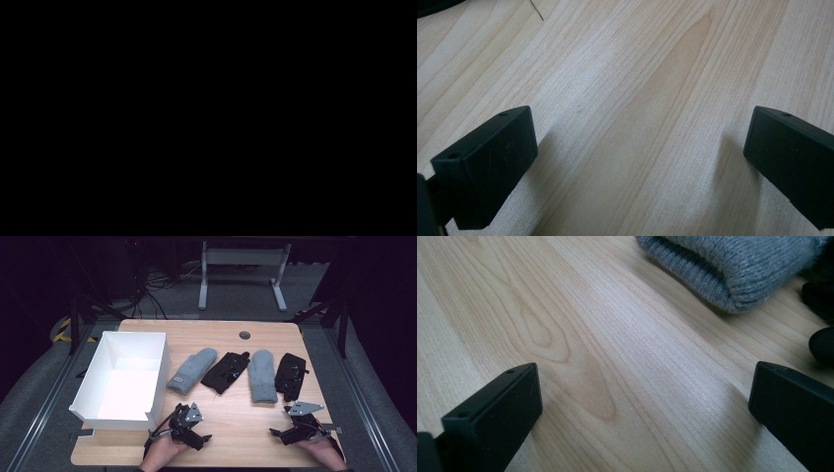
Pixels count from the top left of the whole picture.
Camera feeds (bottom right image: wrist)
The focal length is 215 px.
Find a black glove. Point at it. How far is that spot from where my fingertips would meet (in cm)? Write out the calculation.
Where the fingertips would meet: pixel (641, 366), depth ≈ 11.2 cm
Black glove: pixel (822, 341), depth ≈ 9.5 cm
Ahead = object depth − fingertip depth = 9.5 − 11.2 = -1.7 cm
Right of the fingertips ≈ 8.0 cm
Down from the fingertips ≈ -1.2 cm
Straight-line distance = √(ahead² + right² + down²) = √((-1.7)² + 8.0² + (-1.2)²) = 8.3 cm
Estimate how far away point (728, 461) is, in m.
0.09
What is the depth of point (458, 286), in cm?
12.8
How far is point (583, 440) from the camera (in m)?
0.09
